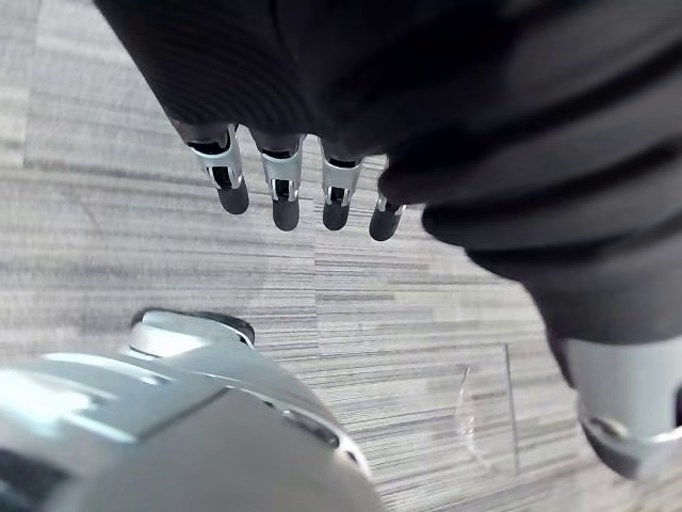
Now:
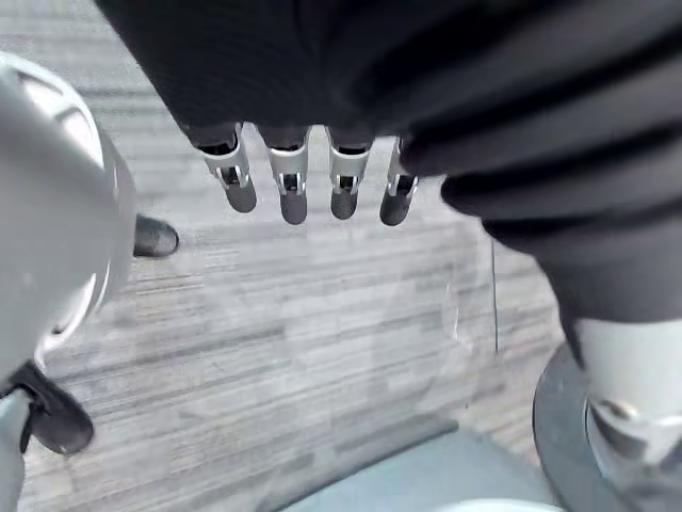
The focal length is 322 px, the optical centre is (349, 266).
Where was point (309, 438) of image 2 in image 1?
out of view
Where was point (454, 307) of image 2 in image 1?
[468, 414]
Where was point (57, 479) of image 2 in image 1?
out of view
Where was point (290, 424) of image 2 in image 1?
out of view
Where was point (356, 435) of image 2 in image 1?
out of view
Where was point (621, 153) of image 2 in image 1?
on the gripper
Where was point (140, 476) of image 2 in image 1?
out of view
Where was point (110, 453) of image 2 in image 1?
out of view
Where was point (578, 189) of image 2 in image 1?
on the gripper
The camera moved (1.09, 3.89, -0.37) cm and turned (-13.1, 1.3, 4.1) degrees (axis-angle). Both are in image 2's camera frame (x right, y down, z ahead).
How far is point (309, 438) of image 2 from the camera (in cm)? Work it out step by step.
Same point in image 1: out of view, so can't triangulate
Depth by eye ≈ 67.2 cm
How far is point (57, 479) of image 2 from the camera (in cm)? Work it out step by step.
Same point in image 1: out of view, so can't triangulate
Depth by eye ≈ 51.5 cm
